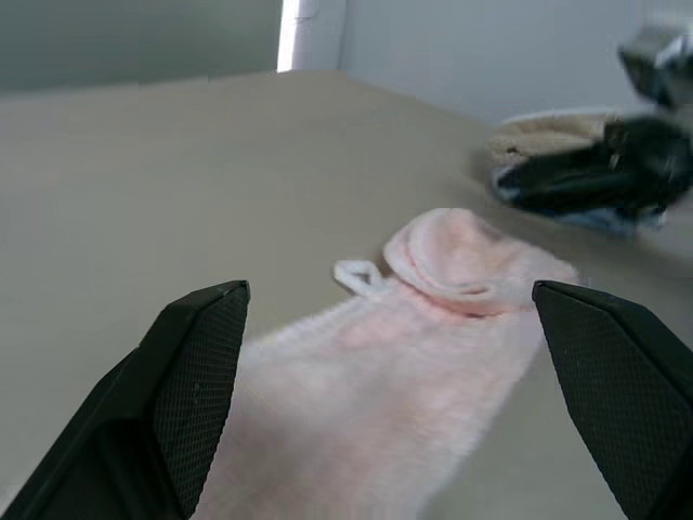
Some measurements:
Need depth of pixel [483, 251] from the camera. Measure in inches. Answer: 13.7in.
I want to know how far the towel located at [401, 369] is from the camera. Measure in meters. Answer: 0.231m.
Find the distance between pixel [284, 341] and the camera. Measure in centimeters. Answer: 24.3cm.
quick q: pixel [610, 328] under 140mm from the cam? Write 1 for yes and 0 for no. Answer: 1
